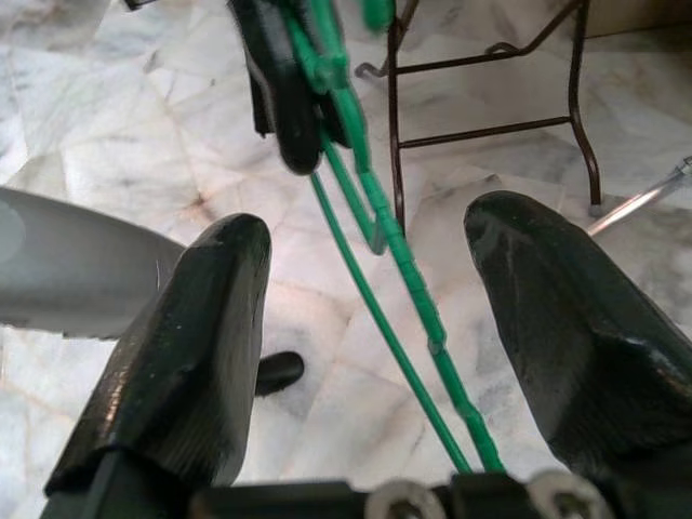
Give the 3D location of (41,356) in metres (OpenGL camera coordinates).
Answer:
(-0.600, -0.205, -0.862)

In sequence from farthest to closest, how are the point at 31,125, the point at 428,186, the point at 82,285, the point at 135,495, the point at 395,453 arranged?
the point at 31,125, the point at 428,186, the point at 395,453, the point at 82,285, the point at 135,495

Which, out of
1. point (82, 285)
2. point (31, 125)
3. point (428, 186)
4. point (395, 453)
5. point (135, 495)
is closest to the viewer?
point (135, 495)

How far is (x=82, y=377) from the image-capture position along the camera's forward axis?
0.838 m

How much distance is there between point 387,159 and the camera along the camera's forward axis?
1.067 m

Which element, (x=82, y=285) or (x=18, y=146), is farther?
(x=18, y=146)

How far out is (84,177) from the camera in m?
1.079

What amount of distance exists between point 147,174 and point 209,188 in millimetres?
171

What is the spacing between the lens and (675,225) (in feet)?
3.080

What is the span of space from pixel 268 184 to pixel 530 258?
39.73 inches

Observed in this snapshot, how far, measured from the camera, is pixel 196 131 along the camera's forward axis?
114.8 cm

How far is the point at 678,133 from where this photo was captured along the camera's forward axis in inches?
42.02

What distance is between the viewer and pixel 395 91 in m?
0.876

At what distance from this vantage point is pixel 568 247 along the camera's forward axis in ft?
0.230

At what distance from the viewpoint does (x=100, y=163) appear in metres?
1.101

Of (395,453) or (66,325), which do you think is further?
(395,453)

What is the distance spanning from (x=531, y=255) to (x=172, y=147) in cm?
118.3

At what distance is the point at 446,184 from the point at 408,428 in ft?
1.810

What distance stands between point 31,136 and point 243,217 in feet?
4.522

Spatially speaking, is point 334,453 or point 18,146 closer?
point 334,453

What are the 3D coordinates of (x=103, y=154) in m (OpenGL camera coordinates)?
(-0.619, 0.256, -1.118)

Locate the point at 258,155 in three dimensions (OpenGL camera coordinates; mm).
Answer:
(-213, 247, -1094)

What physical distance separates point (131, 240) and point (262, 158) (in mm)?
825
